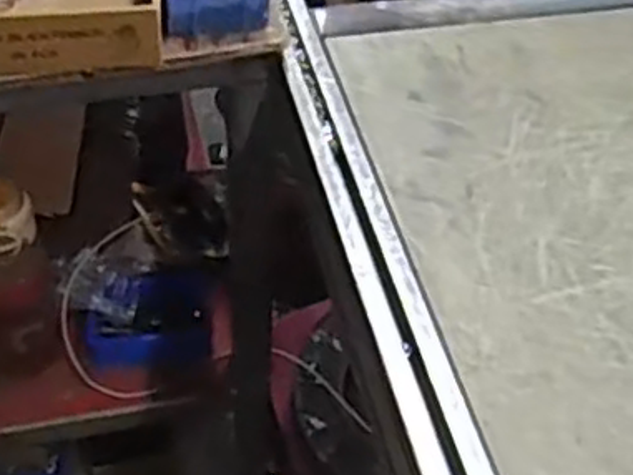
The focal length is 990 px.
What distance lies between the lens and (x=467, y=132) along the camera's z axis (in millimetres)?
775

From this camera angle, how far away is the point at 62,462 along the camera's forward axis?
1.351 meters

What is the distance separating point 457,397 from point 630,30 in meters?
0.456

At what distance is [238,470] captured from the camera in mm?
1343

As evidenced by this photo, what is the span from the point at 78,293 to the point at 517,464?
712 millimetres

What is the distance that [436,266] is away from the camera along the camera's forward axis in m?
0.678

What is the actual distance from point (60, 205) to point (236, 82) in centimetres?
36.0

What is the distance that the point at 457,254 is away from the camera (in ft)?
2.251

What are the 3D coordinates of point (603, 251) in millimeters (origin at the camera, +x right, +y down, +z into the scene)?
(193, 8, 694)

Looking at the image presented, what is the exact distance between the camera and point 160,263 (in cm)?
118.8

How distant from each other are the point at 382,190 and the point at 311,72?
5.96 inches

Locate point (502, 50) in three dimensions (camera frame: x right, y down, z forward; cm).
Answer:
(15.8, -16.2, 85.8)

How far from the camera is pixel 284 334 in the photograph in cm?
128.0

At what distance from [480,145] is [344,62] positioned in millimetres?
148

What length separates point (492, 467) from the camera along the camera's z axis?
571 mm

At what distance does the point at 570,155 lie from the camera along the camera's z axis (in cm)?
76.4

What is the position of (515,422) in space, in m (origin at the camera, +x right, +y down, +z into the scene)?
(0.113, 0.105, 0.593)
